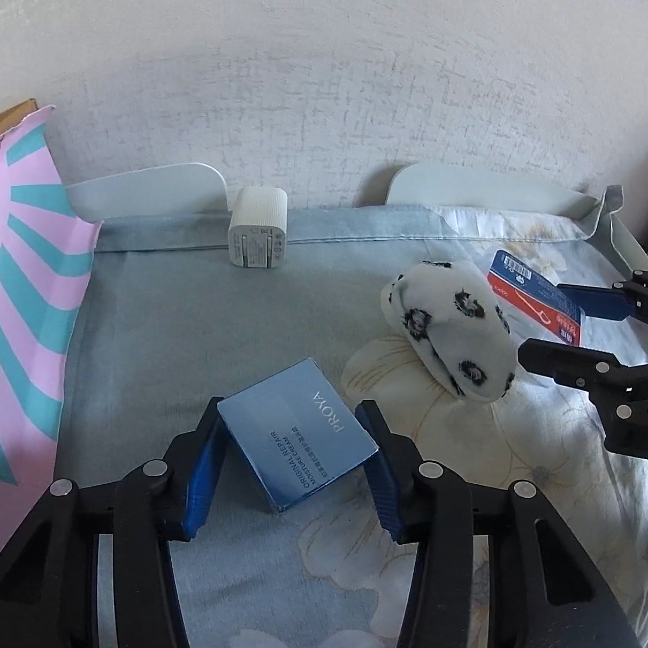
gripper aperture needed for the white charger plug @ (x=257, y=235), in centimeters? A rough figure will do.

about 3 cm

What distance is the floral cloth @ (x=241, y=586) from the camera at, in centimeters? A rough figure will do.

about 9 cm

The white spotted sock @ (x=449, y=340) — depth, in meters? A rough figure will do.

about 0.13 m

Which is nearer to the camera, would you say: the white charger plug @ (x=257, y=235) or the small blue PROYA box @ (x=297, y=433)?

the small blue PROYA box

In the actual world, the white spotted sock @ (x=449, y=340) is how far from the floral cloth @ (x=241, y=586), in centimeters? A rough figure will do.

about 13 cm

